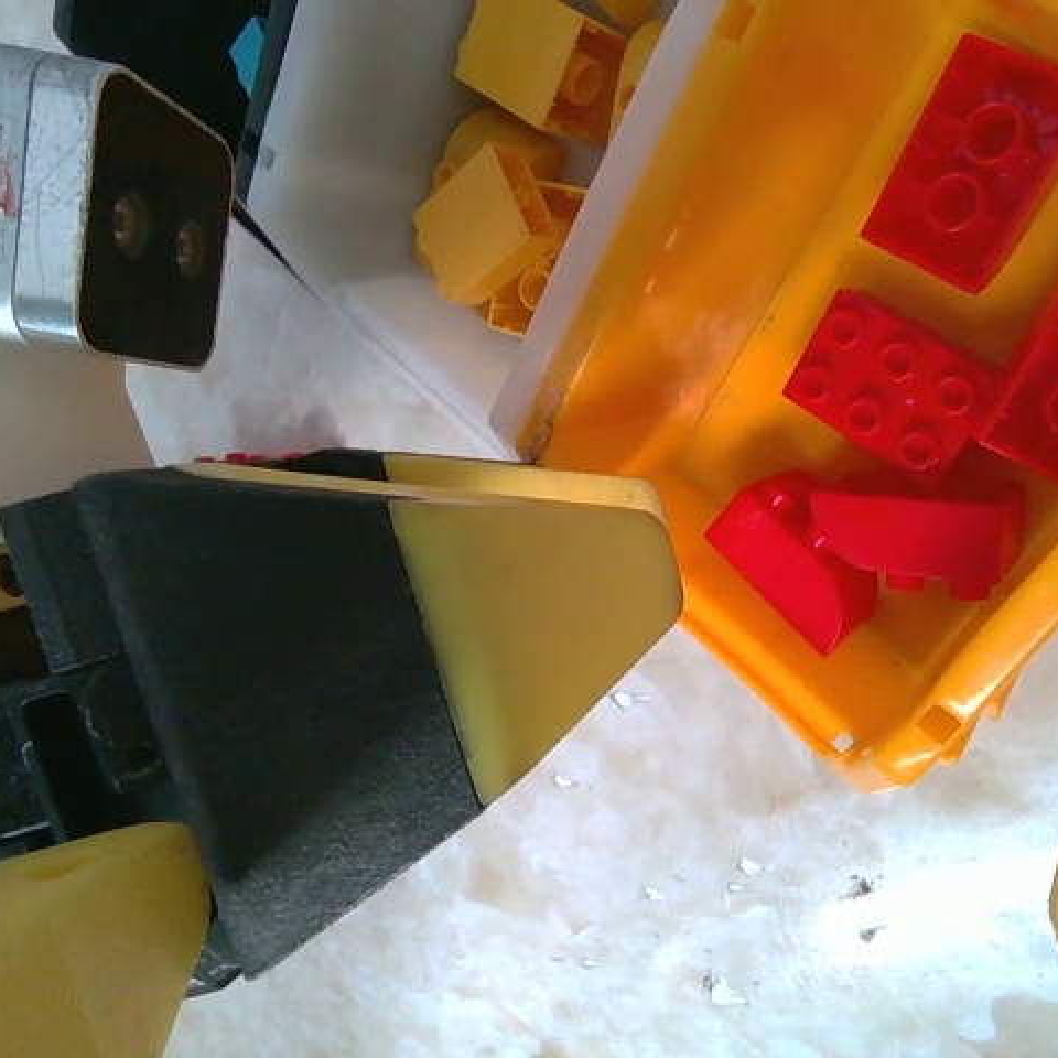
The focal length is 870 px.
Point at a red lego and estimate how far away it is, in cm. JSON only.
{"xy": [959, 199], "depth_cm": 20.1}
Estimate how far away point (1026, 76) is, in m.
0.19
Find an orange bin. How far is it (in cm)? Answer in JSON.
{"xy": [739, 243], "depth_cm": 21.5}
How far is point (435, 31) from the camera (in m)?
0.25
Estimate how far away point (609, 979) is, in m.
0.35
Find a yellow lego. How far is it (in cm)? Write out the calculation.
Pixel: (483, 225)
Endpoints: (429, 263), (538, 185)
Span in pixels = sqrt((538 - 429)^2 + (263 - 185)^2) = 134 px
True span: about 4.3 cm
Distance from the camera = focal length * true span / span in pixels = 870 * 4.3 / 134 = 27.9 cm
